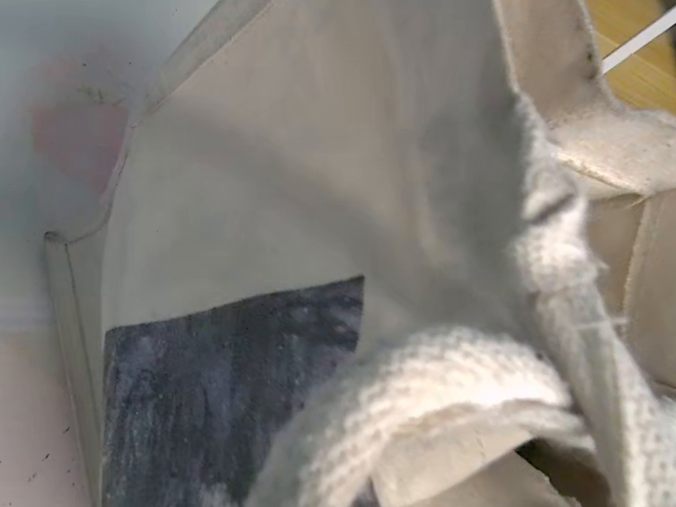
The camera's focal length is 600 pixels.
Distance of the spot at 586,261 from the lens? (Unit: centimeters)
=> 9.8
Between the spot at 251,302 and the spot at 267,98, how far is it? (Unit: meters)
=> 0.051
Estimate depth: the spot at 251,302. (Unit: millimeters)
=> 163
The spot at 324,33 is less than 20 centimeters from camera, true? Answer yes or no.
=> yes
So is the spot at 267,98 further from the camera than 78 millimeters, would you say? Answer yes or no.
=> yes
